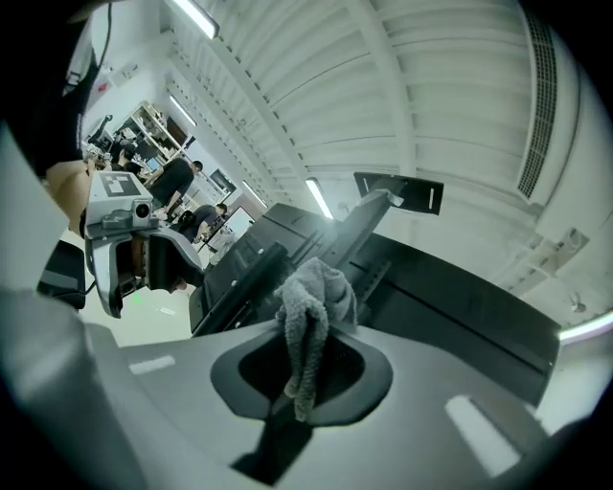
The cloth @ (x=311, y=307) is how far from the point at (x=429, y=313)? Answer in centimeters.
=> 28.0cm
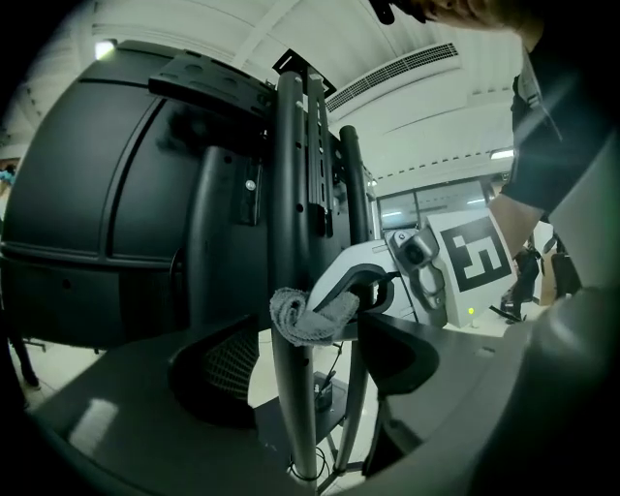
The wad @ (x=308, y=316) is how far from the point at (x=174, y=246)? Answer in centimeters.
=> 21.8cm
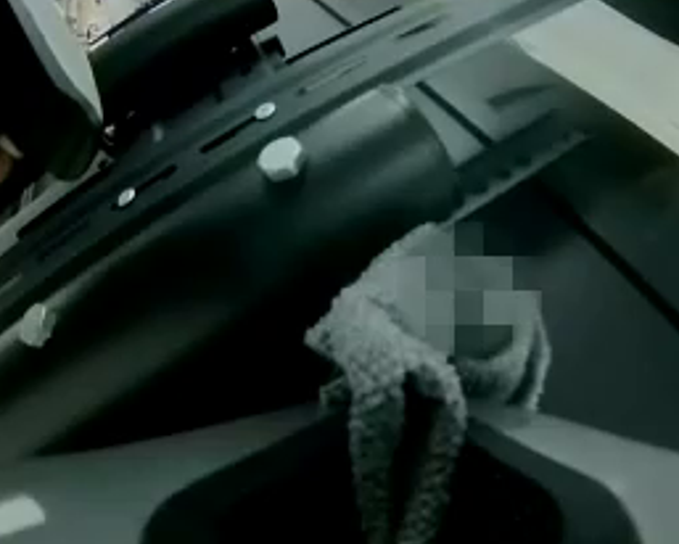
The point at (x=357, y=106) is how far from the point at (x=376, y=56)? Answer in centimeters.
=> 10.7cm
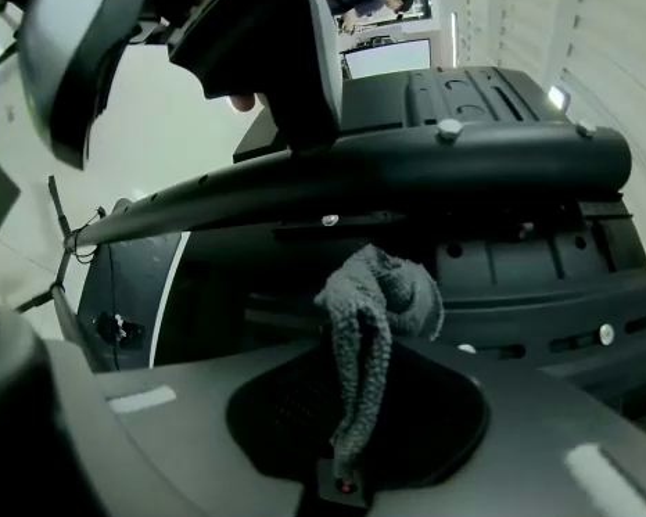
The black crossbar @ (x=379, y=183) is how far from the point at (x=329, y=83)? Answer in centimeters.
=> 5.6cm
